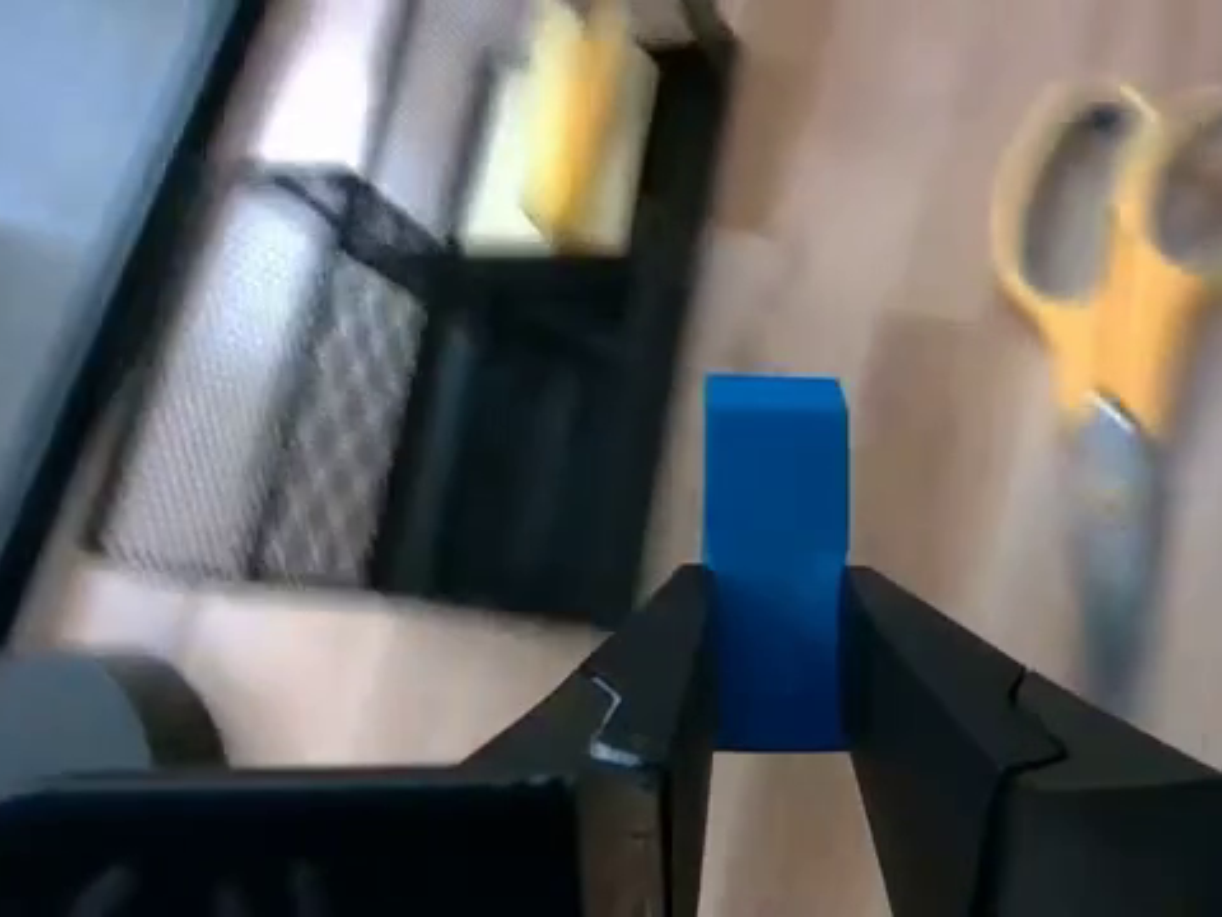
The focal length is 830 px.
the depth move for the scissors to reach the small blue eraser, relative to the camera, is closer
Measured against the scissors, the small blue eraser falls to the left in the image.
